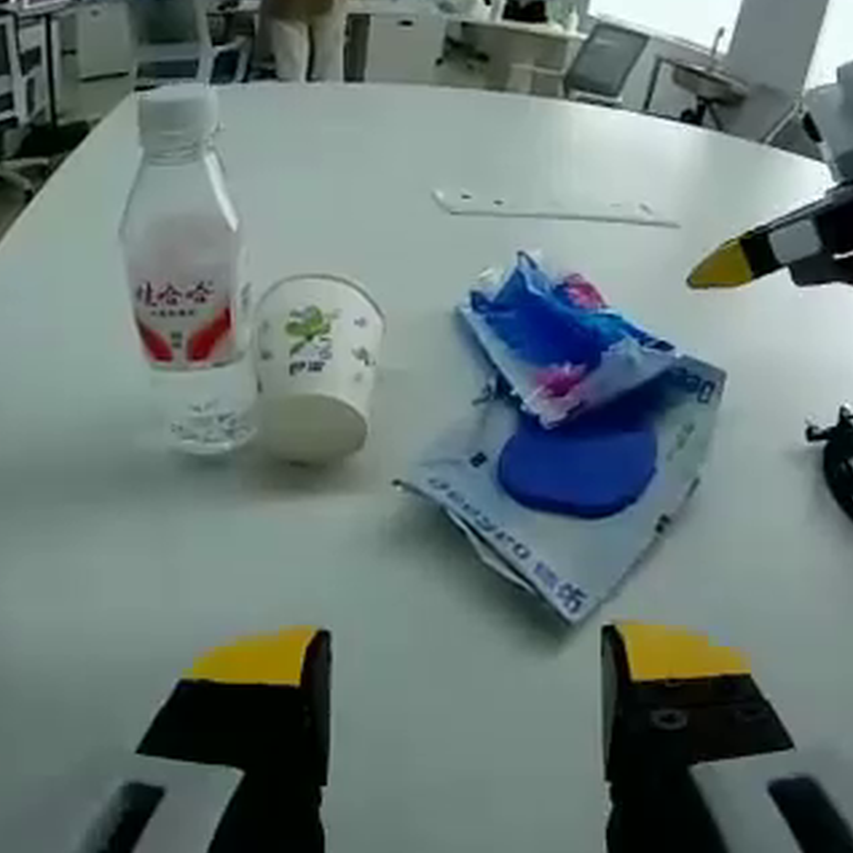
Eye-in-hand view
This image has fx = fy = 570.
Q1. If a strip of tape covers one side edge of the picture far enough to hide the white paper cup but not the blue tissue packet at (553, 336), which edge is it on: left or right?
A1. left

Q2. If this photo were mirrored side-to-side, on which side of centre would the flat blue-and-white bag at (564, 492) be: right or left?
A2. left

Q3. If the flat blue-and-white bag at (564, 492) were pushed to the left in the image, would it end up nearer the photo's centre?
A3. yes

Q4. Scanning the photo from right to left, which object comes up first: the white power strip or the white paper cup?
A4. the white power strip

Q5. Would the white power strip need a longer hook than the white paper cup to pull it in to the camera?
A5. yes

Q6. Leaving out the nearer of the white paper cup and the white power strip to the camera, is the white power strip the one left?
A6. yes

